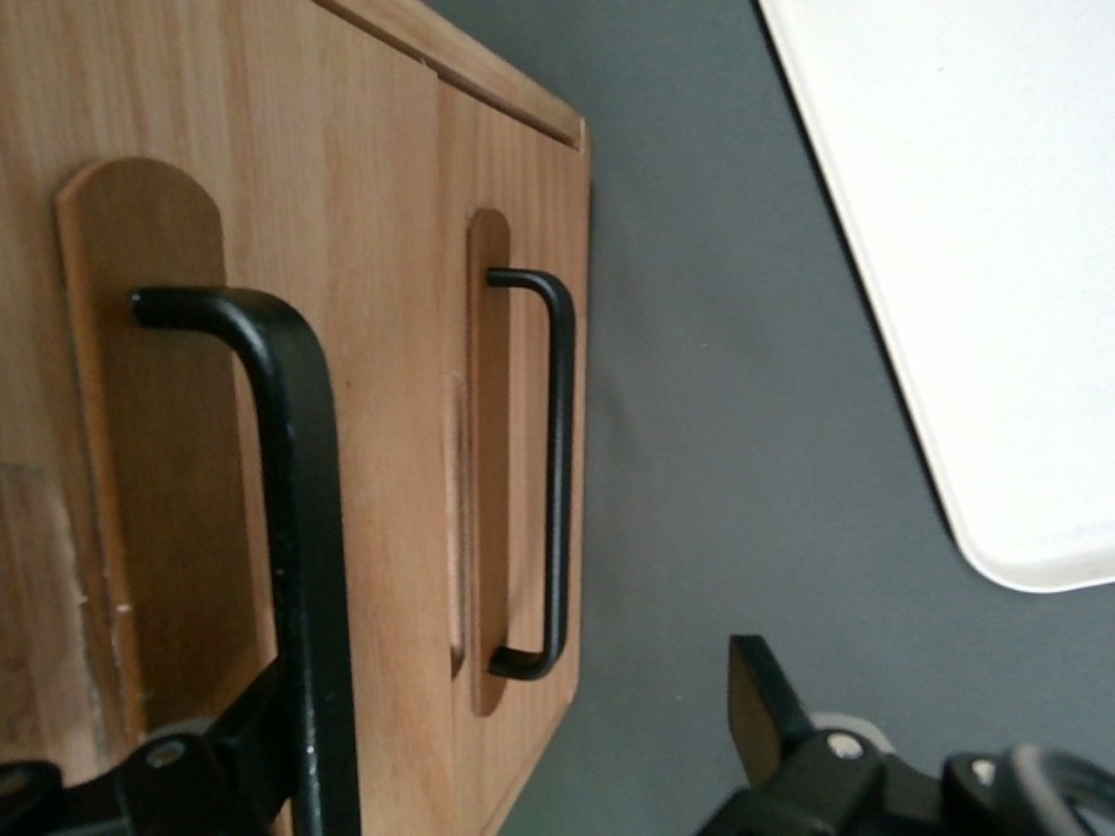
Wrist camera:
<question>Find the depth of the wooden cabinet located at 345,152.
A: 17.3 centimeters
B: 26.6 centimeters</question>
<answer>A</answer>
